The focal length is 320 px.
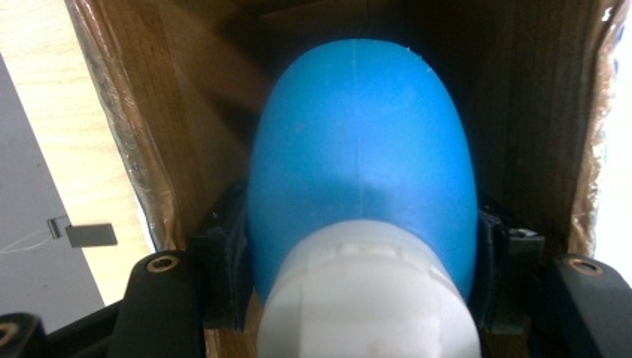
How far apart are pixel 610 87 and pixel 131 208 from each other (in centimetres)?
31.0

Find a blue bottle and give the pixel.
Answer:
[361, 142]

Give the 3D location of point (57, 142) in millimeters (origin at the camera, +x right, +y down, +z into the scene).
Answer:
(-215, -31, 266)

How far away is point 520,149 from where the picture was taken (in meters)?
0.087

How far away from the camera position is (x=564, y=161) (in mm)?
70

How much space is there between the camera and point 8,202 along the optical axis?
1009 millimetres

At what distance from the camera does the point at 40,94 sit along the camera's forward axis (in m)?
0.254

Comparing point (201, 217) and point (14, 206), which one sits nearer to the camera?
point (201, 217)

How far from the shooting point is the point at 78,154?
267mm

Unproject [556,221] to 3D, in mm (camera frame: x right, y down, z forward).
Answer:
(47, 8, 62)

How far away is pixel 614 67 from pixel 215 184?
0.089 meters

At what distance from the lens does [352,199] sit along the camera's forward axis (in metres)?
0.069

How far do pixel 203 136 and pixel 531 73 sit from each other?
9.2 cm

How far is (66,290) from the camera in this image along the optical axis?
109.5 cm

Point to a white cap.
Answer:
(368, 299)

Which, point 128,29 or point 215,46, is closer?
point 128,29

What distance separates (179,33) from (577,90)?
9.9 centimetres

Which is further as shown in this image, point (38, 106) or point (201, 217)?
point (38, 106)

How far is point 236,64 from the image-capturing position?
143 millimetres
